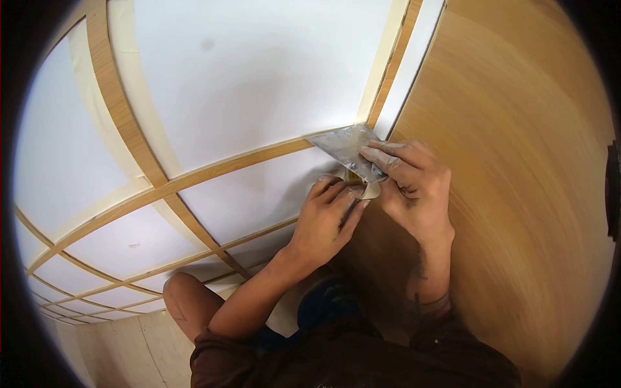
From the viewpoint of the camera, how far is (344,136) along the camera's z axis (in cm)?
26.3

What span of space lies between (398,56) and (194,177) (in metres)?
0.299

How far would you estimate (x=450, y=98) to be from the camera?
0.207m

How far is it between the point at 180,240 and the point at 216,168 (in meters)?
0.213

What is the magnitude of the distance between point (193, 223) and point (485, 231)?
17.91 inches

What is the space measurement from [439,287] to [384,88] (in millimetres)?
312

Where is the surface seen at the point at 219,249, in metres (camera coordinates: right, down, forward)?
(-0.220, 0.130, 0.387)

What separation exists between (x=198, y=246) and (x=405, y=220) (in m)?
0.382

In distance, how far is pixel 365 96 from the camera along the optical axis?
0.250 metres

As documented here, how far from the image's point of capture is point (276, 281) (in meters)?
0.277

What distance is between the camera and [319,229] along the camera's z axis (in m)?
0.265

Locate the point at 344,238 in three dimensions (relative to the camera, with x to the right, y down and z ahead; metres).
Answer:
(0.038, 0.069, 0.285)

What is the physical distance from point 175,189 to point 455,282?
0.475 metres

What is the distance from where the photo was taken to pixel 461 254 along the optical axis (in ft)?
0.865

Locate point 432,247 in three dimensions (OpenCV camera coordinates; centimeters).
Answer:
(14.6, 7.2, 21.8)

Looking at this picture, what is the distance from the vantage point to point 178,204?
0.728 feet

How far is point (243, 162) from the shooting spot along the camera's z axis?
231mm

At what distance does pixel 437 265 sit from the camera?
0.227 metres
